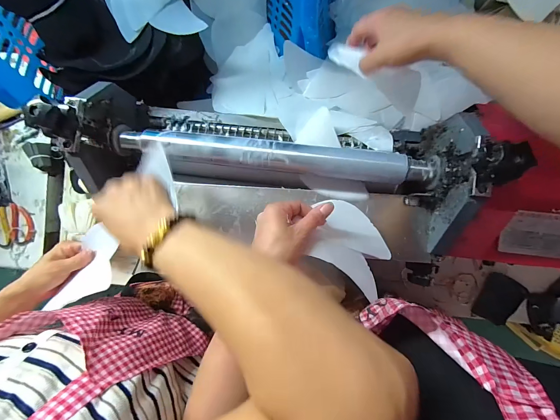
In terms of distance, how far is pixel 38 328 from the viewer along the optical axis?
345 mm

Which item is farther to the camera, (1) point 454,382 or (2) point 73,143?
(2) point 73,143

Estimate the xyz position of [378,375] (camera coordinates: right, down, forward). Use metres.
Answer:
(0.051, 0.087, 0.140)

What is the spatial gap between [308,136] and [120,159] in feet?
0.99

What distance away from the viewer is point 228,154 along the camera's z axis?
15.11 inches

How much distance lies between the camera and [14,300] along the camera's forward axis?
384 mm

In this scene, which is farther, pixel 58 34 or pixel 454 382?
pixel 58 34

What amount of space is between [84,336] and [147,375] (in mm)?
82

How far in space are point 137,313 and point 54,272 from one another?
13.4 centimetres

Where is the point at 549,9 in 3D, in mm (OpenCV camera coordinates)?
(446, -331, 445)

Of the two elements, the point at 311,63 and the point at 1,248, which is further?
the point at 1,248

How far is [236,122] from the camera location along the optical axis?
47.7 cm

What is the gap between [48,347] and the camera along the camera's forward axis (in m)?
0.29

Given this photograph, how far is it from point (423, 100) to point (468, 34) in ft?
1.06

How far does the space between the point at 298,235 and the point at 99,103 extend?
338mm

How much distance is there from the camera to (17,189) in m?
0.67

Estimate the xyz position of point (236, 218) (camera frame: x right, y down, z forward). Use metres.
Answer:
(-0.068, 0.013, 0.423)

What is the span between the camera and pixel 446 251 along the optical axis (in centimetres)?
38.6

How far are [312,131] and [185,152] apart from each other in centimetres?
19.7

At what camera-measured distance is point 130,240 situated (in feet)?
0.83

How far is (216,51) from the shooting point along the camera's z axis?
57.5 cm

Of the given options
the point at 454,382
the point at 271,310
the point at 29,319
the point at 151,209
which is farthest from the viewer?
the point at 29,319

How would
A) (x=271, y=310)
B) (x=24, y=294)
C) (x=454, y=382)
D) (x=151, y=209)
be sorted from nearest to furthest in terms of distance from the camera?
1. (x=271, y=310)
2. (x=454, y=382)
3. (x=151, y=209)
4. (x=24, y=294)
